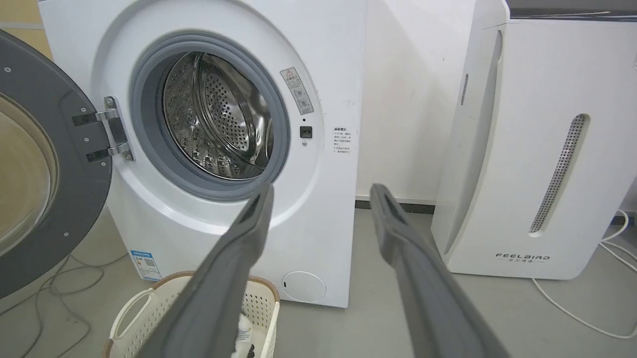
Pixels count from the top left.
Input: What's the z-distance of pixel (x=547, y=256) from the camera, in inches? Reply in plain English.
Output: The depth of pixel (x=547, y=256) is 25.4 in.
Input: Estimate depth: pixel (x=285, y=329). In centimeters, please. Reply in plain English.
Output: Pixel (x=285, y=329) appears at a camera distance of 59.7 cm.
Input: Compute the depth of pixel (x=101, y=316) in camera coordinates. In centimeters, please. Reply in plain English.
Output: Seen from the camera, pixel (x=101, y=316) lies at a depth of 62.3 cm.
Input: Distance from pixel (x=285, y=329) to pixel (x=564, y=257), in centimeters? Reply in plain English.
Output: Pixel (x=564, y=257) and pixel (x=285, y=329) are 77.3 cm apart.
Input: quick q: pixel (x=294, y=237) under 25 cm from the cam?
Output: no
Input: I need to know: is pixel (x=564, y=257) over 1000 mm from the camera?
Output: no
